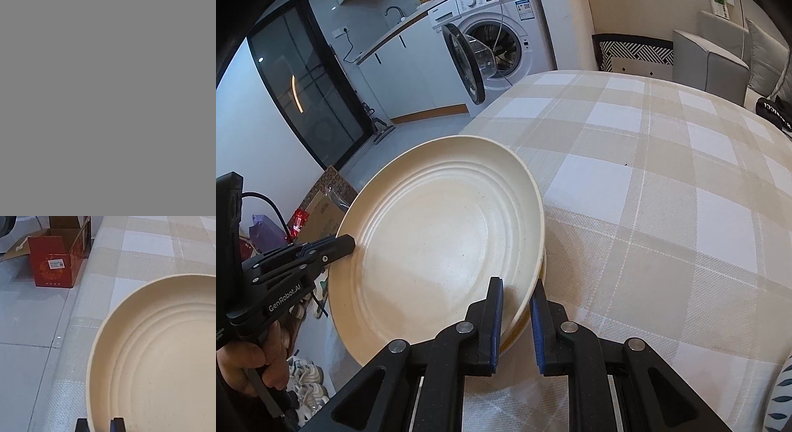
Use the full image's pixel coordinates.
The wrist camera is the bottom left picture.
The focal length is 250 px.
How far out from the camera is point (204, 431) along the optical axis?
135 mm

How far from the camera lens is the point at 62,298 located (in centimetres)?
96.2

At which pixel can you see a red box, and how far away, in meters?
(59, 259), 0.905 meters

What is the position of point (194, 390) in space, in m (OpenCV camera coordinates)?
(0.058, 0.043, 0.153)

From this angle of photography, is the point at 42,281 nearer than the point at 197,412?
No

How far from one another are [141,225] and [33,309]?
2.025ft

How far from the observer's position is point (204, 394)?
151 mm

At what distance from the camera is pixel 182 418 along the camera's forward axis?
0.459ft

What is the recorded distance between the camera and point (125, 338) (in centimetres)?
16.2

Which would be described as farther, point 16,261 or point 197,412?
point 16,261

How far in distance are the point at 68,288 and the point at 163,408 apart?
0.91 metres

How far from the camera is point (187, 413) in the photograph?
0.14 metres

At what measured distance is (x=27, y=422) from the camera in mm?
603

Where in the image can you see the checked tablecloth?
(204, 247)

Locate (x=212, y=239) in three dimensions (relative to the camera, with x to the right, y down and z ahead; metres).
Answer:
(0.187, -0.158, 0.403)

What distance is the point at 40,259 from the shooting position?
2.982ft

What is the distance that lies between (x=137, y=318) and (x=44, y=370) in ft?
2.00

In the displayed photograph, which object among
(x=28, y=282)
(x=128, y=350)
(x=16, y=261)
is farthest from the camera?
(x=16, y=261)

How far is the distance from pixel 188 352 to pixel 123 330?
0.05m
